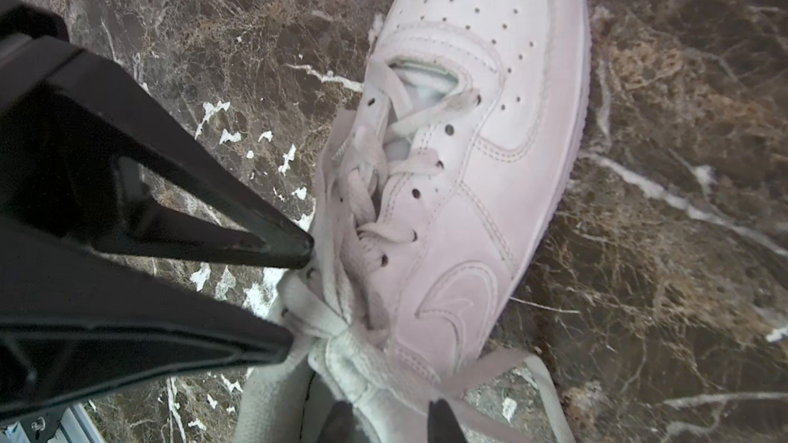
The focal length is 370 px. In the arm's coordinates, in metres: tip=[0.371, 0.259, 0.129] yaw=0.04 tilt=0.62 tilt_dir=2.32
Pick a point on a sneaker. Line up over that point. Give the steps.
Sneaker: at (441, 176)
Where the gripper would land: (427, 369)
Error right in the image ≈ 0.000 m
Error up in the image ≈ 0.062 m
Image right, in the arm's axes = (cos(yaw), sin(yaw)) = (cos(0.04), sin(0.04)) = (0.999, 0.040)
Image up, in the arm's axes = (-sin(yaw), cos(yaw)) = (-0.040, 0.999)
Move = error right * image right + error up * image up = 0.000 * (0.999, 0.040) + 0.062 * (-0.040, 0.999) = (-0.002, 0.062) m
New position = tip + move = (0.371, 0.259) + (-0.002, 0.062) = (0.369, 0.321) m
Distance to move = sqrt((-0.002)^2 + 0.062^2) = 0.062 m
Lined up before the move (within 0.02 m)? 0.062 >= 0.02, so no
